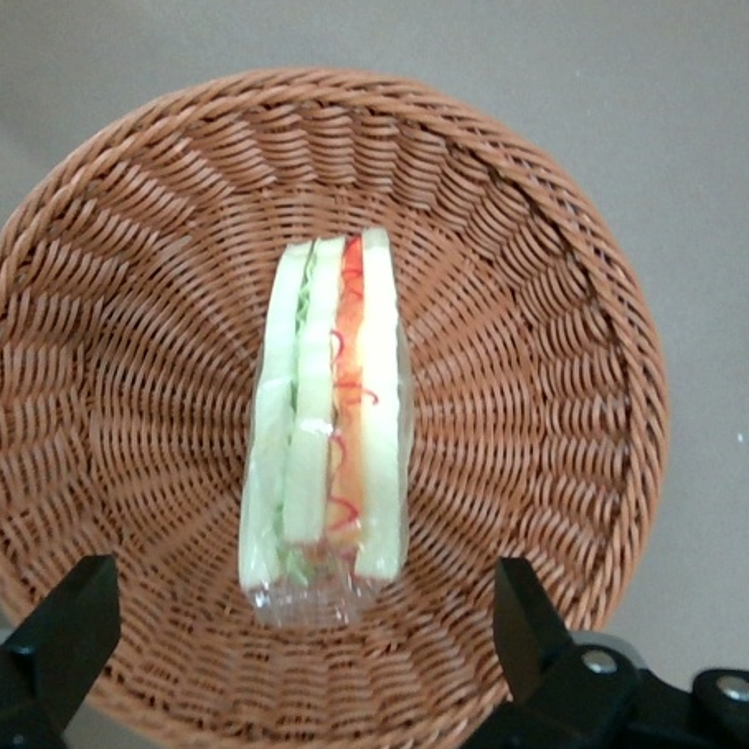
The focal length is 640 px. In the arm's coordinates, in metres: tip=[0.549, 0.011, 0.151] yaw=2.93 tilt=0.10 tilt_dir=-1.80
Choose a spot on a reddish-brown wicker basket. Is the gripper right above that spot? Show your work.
Reddish-brown wicker basket: pixel (103, 370)
Where the gripper would land: (317, 534)
Error right in the image ≈ -0.107 m
Error up in the image ≈ 0.040 m
Image right, in the arm's axes = (cos(yaw), sin(yaw)) = (cos(2.93), sin(2.93)) = (-0.978, 0.210)
Image up, in the arm's axes = (-sin(yaw), cos(yaw)) = (-0.210, -0.978)
Move = error right × image right + error up × image up = -0.107 × (-0.978, 0.210) + 0.040 × (-0.210, -0.978) = (0.096, -0.062) m
New position = tip + move = (0.549, 0.011) + (0.096, -0.062) = (0.645, -0.051) m
Length of the move = √(0.096² + (-0.062)²) = 0.114 m
Lined up (within 0.02 m)? 0.114 ≥ 0.02, so no
